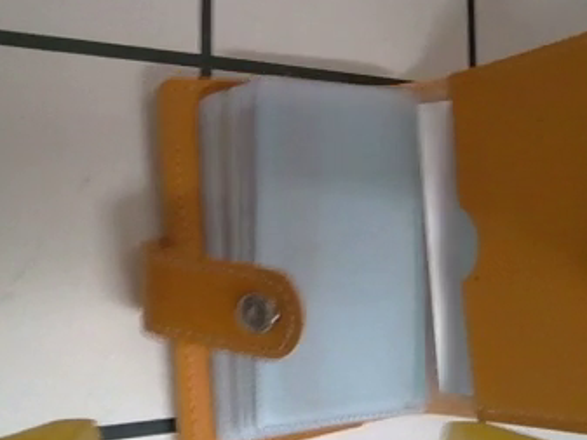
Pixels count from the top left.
Compare the depth of the spot at [472, 279] and the spot at [53, 385]; which is closer to the camera? Use a full sentence.
Of the spot at [472, 279] and the spot at [53, 385], the lower depth value goes to the spot at [53, 385].
Determine whether the spot at [563, 336] is located at a distance greater than 12 inches from the camera.
Nope
How far off is the spot at [197, 272] from whoever took this picture (inches)? Use a full sentence.
The spot at [197, 272] is at a depth of 6.6 inches.
Can you tell how far the spot at [86, 213] is from the camera (inches)? Use a full sentence.
The camera depth at the spot at [86, 213] is 6.9 inches.
In this picture, how far from the camera is the spot at [295, 100] (inches)? Use a full sentence.
The camera sees the spot at [295, 100] at a depth of 7.7 inches.
Compute the norm of the vector from the spot at [295, 100] to the spot at [472, 279]. Answer in inches. Use a full sentence.
distance from the spot at [295, 100] to the spot at [472, 279] is roughly 2.9 inches
What distance is the spot at [586, 341] from the camera at (inches)? Use a full sentence.
The spot at [586, 341] is at a depth of 7.1 inches.
How far is the spot at [586, 341] located from the spot at [197, 272] (inches)? Use a full sentence.
The segment joining the spot at [586, 341] and the spot at [197, 272] has a length of 4.0 inches.
